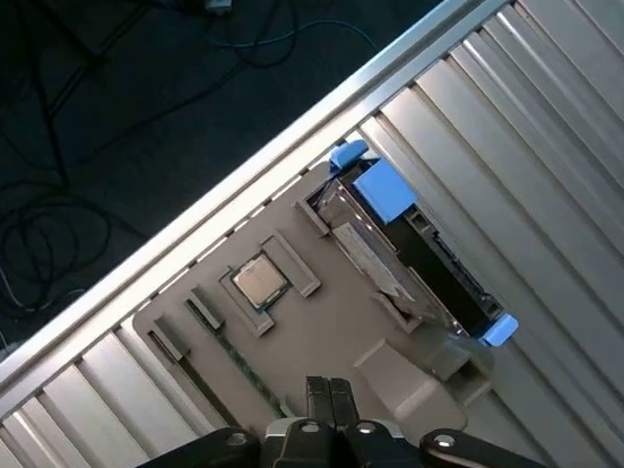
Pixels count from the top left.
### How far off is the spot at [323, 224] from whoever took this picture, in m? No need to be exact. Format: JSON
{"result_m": 0.33}

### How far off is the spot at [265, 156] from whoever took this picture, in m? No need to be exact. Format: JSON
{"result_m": 0.37}

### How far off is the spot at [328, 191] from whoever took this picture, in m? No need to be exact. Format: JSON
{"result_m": 0.26}

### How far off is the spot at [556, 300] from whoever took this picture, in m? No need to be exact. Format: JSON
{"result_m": 0.38}

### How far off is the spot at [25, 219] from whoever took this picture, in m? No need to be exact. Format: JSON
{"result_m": 1.15}

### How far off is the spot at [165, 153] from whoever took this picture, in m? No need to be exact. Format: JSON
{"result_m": 1.17}

